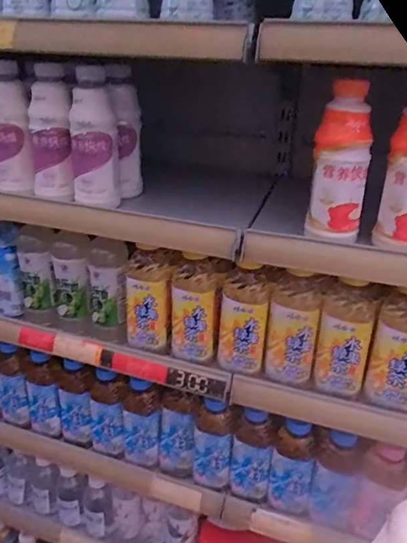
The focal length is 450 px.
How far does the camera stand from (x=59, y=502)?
1031 millimetres

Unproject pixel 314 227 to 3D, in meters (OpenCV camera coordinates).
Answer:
(0.136, -0.054, 0.547)

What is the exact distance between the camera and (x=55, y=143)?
23.93 inches

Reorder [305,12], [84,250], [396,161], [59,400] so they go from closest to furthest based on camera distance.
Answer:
1. [305,12]
2. [396,161]
3. [84,250]
4. [59,400]

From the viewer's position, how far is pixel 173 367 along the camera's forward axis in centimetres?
70.3

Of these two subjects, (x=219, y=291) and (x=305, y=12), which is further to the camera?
(x=219, y=291)

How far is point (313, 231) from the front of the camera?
549 mm

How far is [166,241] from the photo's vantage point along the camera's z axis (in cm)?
59.8

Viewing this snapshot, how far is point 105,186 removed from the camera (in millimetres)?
613

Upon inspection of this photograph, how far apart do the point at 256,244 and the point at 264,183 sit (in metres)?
0.326

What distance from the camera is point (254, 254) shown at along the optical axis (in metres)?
0.568

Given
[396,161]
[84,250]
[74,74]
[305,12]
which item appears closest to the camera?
[305,12]

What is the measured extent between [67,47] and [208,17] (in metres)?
0.188

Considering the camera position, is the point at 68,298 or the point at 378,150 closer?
the point at 378,150

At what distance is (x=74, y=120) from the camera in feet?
1.939

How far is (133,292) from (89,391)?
0.251m

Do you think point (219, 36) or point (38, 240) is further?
point (38, 240)

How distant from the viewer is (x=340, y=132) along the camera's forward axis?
50.8cm

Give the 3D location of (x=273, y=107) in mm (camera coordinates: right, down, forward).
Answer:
(125, -294, 776)

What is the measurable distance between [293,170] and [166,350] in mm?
414

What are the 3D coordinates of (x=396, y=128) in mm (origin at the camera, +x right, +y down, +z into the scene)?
(223, -166, 506)

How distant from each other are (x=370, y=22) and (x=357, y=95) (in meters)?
0.081

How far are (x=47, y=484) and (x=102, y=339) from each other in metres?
0.489
